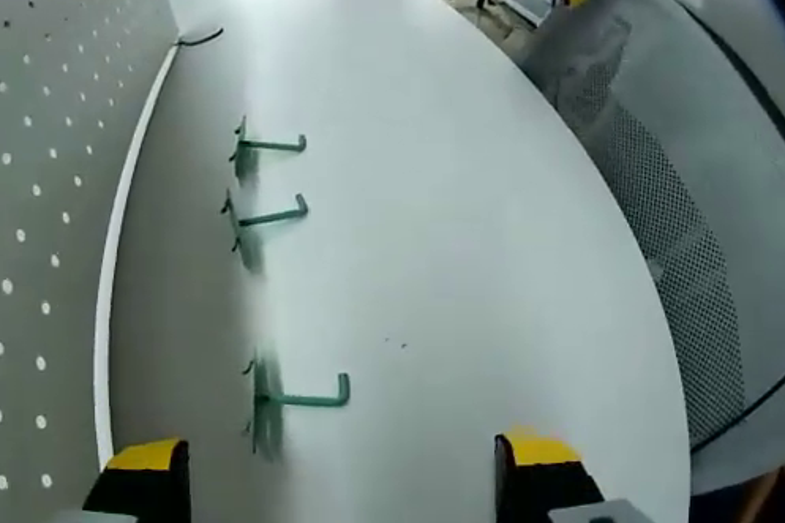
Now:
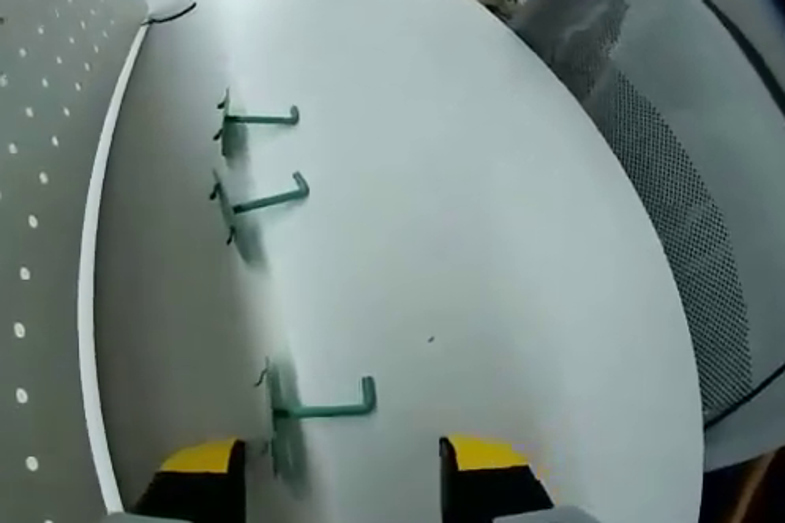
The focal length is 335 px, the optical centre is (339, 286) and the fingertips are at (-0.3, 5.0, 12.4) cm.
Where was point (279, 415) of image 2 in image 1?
[261, 401]
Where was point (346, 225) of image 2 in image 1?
[338, 241]
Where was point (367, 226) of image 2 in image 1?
[357, 243]
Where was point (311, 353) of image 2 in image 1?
[298, 349]
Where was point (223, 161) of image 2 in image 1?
[235, 181]
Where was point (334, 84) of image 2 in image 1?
[341, 114]
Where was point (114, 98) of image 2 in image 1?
[142, 117]
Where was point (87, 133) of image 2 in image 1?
[116, 149]
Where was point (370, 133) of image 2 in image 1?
[369, 160]
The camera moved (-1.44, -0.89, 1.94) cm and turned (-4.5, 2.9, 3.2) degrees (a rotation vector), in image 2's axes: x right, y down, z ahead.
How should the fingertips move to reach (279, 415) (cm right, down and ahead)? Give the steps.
Same point in image 1: (261, 401)
Lens distortion: small
Corrected for the turn = (261, 401) rotated by (4.5, -2.9, -3.2) degrees = (251, 378)
Shift in y = 378 - 415 = -37 px
Pixels from centre = 378 - 286 = 92 px
Depth = (focal length * move down - pixels from centre * move ahead) / shift = (335 * (-0.89) - 92 * 1.94) / (-37) = (-298.15 - 178.48) / (-37) = -476.63 / (-37) = 12.9 cm
Right of the camera ≈ -2.5 cm
Down from the camera ≈ 5.3 cm
Offset = (right, down, depth) - fingertips = (-2.5, 5.3, 12.9) - (-0.3, 5.0, 12.4) = (-2.2, 0.3, 0.5) cm
Between the fingers? maybe
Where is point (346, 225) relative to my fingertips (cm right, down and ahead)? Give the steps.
Same point in image 1: (338, 241)
Lens distortion: small
Corrected for the turn = (338, 241) rotated by (4.5, -2.9, -3.2) degrees = (318, 214)
Shift in x = 318 - 346 = -28 px
Pixels from centre = 318 - 339 = -21 px
Depth = (focal length * move right - pixels from centre * move ahead) / shift = (335 * (-1.44) - (-21) * 1.94) / (-28) = (-482.4 - (-40.74)) / (-28) = -441.66 / (-28) = 15.8 cm
Right of the camera = (x - centre x) * depth / focal length = (346 - 339) * 15.8 / 335 = 0.3 cm
Down from the camera = (y - centre y) * depth / focal length = (225 - 286) * 15.8 / 335 = -2.9 cm
Offset = (right, down, depth) - fingertips = (0.3, -2.9, 15.8) - (-0.3, 5.0, 12.4) = (0.6, -7.9, 3.4) cm
Between the fingers? no
